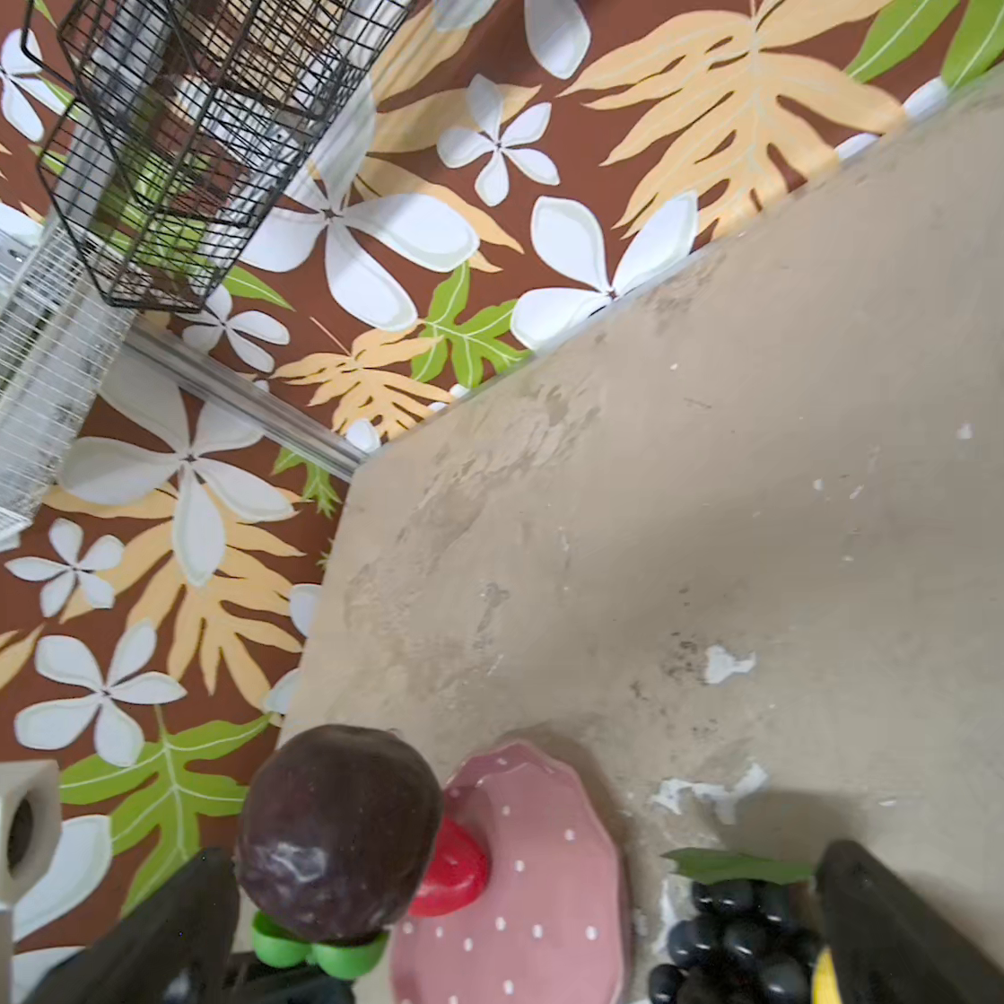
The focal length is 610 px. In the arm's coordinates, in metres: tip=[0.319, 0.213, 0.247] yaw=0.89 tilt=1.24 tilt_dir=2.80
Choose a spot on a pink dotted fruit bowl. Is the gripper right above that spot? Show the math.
Pink dotted fruit bowl: pixel (508, 973)
Spot straight below the gripper: (954, 967)
Error right in the image ≈ -0.231 m
Error up in the image ≈ 0.005 m
Image right, in the arm's axes = (cos(yaw), sin(yaw)) = (cos(0.89), sin(0.89)) = (0.629, 0.777)
Image up, in the arm's axes = (-sin(yaw), cos(yaw)) = (-0.777, 0.629)
Move = error right × image right + error up × image up = -0.231 × (0.629, 0.777) + 0.005 × (-0.777, 0.629) = (-0.149, -0.176) m
Target = tip + move = (0.319, 0.213) + (-0.149, -0.176) = (0.170, 0.037) m
Length of the move = √((-0.149)² + (-0.176)²) = 0.231 m
Lined up (within 0.02 m)? 0.231 ≥ 0.02, so no
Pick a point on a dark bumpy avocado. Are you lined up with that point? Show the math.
Dark bumpy avocado: pixel (340, 813)
Spot straight below the gripper: (954, 967)
Error right in the image ≈ -0.086 m
Error up in the image ≈ 0.027 m
Image right, in the arm's axes = (cos(yaw), sin(yaw)) = (cos(0.89), sin(0.89)) = (0.629, 0.777)
Image up, in the arm's axes = (-sin(yaw), cos(yaw)) = (-0.777, 0.629)
Move = error right × image right + error up × image up = -0.086 × (0.629, 0.777) + 0.027 × (-0.777, 0.629) = (-0.075, -0.050) m
Target = tip + move = (0.319, 0.213) + (-0.075, -0.050) = (0.244, 0.163) m
Length of the move = √((-0.075)² + (-0.050)²) = 0.090 m
Lined up (within 0.02 m)? 0.090 ≥ 0.02, so no
